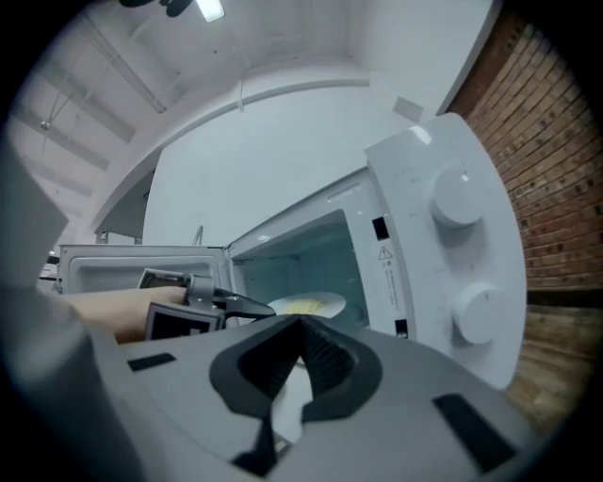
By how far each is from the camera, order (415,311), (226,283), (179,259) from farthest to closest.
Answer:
(226,283), (179,259), (415,311)

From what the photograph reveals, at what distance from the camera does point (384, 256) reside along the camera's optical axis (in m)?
0.12

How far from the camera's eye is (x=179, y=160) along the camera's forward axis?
0.90 meters

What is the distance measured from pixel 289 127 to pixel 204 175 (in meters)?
0.67

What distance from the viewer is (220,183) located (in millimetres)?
779

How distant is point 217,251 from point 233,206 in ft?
1.76

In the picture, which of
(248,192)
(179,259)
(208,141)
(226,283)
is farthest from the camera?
(208,141)

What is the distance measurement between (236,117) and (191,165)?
0.56 metres

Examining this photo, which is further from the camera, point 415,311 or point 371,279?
point 371,279

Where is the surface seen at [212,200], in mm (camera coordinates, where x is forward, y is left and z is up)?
(763, 546, 267)

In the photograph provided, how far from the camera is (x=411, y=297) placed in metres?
0.10

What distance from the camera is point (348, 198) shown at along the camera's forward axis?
0.478ft

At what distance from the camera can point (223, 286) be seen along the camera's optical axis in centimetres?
28.2

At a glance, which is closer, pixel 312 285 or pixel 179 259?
pixel 179 259

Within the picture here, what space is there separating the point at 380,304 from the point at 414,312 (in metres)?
0.04

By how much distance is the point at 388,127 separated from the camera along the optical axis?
0.74 meters

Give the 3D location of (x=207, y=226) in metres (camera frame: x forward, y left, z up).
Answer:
(0.733, 0.546, 0.102)

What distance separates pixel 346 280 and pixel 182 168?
138.7 centimetres

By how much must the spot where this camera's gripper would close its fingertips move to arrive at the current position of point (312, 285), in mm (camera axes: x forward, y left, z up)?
(362, -41, -88)

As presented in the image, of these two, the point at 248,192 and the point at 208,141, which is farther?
the point at 208,141

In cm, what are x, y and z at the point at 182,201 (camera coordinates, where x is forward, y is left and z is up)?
(79.7, 83.3, 29.3)

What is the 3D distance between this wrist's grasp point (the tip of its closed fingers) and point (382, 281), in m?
0.09

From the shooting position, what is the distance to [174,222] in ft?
2.54

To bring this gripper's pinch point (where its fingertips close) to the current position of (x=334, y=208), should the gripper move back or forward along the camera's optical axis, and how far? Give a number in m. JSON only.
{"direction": "forward", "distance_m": 0.051}

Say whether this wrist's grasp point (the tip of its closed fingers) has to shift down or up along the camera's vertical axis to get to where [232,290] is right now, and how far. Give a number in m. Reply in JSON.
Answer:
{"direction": "down", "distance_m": 0.052}

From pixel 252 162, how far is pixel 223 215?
369 millimetres

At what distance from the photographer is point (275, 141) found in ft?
2.61
